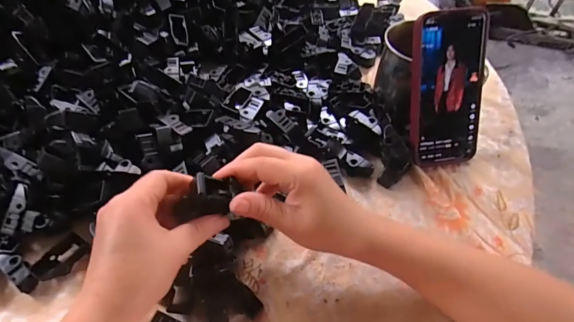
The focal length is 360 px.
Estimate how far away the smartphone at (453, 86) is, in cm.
38.9
